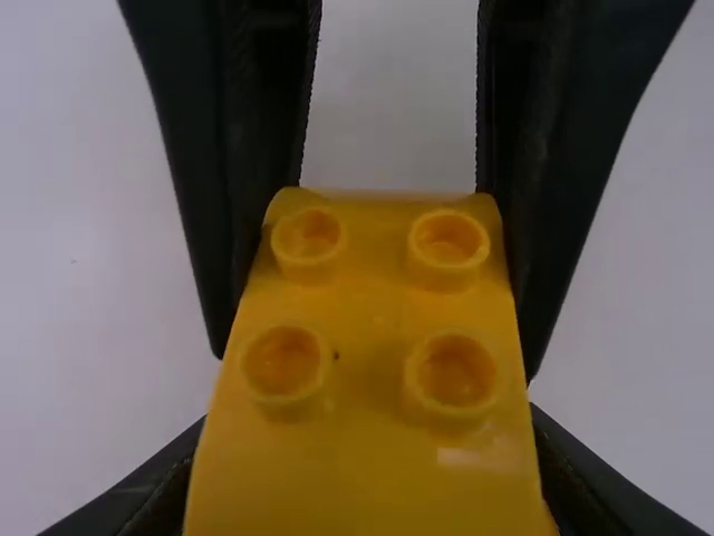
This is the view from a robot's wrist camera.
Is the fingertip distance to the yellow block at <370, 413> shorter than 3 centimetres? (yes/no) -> No
